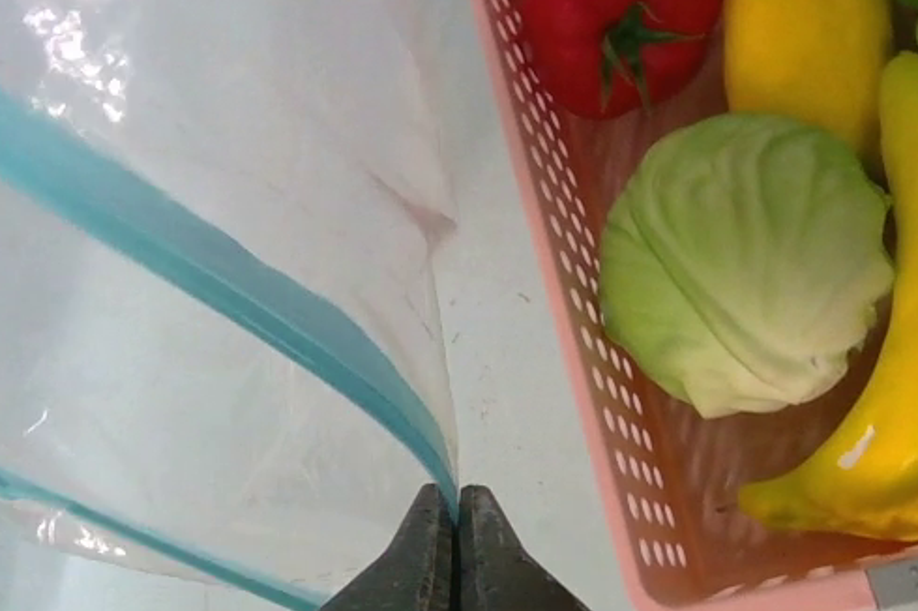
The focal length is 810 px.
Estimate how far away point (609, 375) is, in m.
0.288
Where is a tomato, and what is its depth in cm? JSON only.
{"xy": [617, 15], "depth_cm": 30.3}
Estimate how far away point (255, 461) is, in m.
0.425
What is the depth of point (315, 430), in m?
0.414
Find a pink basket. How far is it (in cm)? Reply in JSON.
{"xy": [662, 490], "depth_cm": 29.8}
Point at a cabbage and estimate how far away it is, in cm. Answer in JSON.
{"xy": [744, 278], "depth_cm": 23.8}
